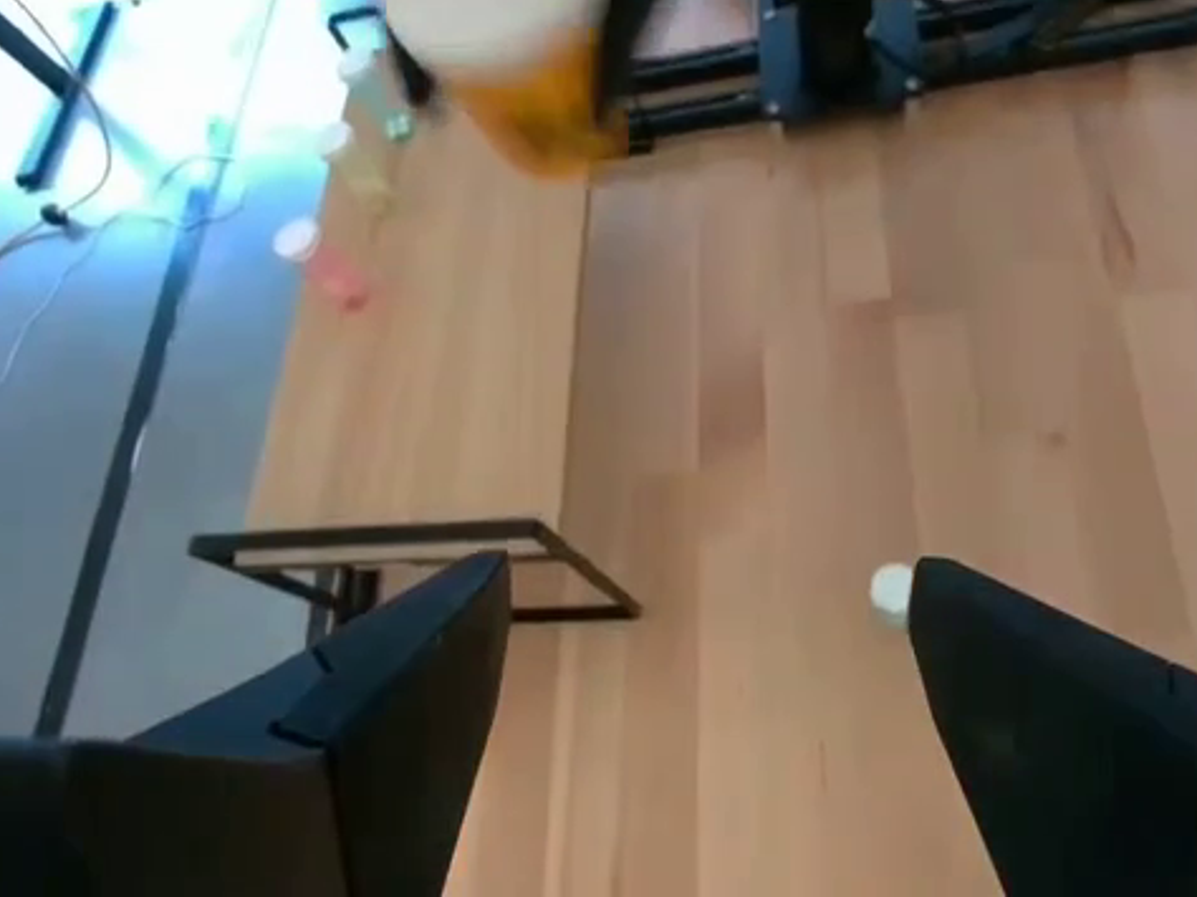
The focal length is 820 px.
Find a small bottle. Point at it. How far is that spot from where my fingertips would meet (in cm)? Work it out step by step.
Where the fingertips would meet: pixel (710, 594), depth ≈ 11.0 cm
Small bottle: pixel (334, 274), depth ≈ 50.1 cm
Ahead = object depth - fingertip depth = 50.1 - 11.0 = 39.1 cm
Right of the fingertips ≈ -19.5 cm
Down from the fingertips ≈ -12.8 cm
Straight-line distance = sqrt(ahead^2 + right^2 + down^2) = sqrt(39.1^2 + (-19.5)^2 + (-12.8)^2) = 45.5 cm
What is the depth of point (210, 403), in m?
1.860
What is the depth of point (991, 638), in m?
0.084
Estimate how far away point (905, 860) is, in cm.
44.4
